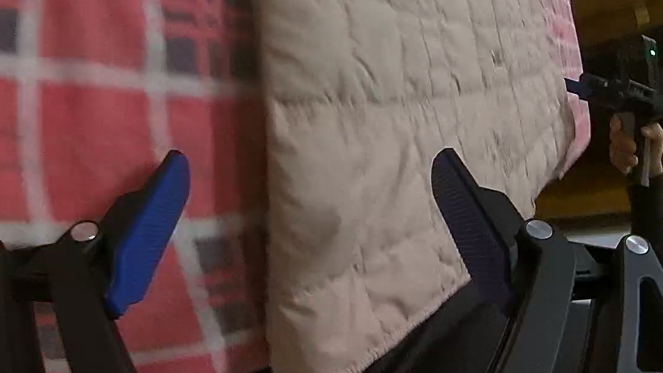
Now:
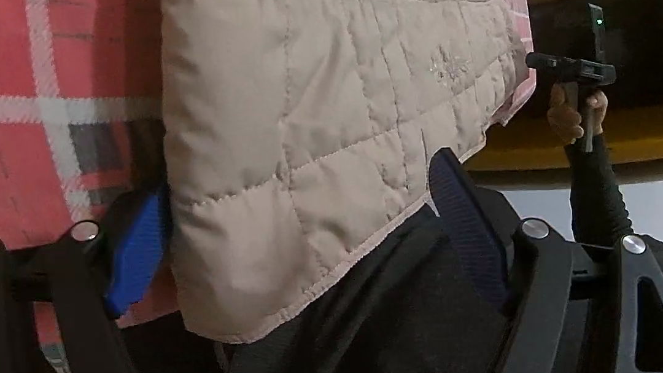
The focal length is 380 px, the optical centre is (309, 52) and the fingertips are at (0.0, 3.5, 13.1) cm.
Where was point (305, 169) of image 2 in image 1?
[375, 259]
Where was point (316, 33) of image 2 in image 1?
[387, 152]
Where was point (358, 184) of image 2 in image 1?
[417, 265]
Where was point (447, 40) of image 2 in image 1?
[500, 124]
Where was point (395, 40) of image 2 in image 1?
[453, 137]
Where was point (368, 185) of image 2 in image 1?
[426, 266]
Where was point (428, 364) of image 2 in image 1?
out of view
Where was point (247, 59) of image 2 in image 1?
[336, 189]
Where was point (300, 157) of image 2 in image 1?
[372, 250]
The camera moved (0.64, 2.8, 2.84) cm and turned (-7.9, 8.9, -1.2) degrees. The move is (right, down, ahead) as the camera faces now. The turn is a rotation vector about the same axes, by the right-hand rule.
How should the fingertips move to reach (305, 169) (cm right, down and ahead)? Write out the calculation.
Match in image 1: (375, 259)
Lens distortion: too large to triangulate
Estimated depth: about 13.0 cm
Right of the camera = (x - centre x) * depth / focal length = (305 - 309) * 13.0 / 380 = -0.1 cm
Down from the camera = (y - centre y) * depth / focal length = (169 - 52) * 13.0 / 380 = 4.0 cm
From the fingertips = (right, down, depth) - fingertips = (-0.1, 4.0, 13.0) - (0.0, 3.5, 13.1) = (-0.1, 0.5, -0.1) cm
Between the fingers? yes
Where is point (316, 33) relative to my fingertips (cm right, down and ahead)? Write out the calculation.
Match in image 1: (387, 152)
Lens distortion: small
Without the rotation = (387, 152) rotated by (7.9, -8.9, 1.2) degrees = (324, 97)
Shift in y = 97 - 33 = 64 px
Pixels from centre = 97 - 52 = 45 px
Depth = (focal length * move down - pixels from centre * move ahead) / shift = (380 * 2.8 - 45 * 2.84) / 64 = (1064 - 127.8) / 64 = 936.2 / 64 = 14.6 cm
Right of the camera = (x - centre x) * depth / focal length = (316 - 309) * 14.6 / 380 = 0.3 cm
Down from the camera = (y - centre y) * depth / focal length = (33 - 52) * 14.6 / 380 = -0.7 cm
From the fingertips = (right, down, depth) - fingertips = (0.3, -0.7, 14.6) - (0.0, 3.5, 13.1) = (0.3, -4.2, 1.5) cm
Between the fingers? no
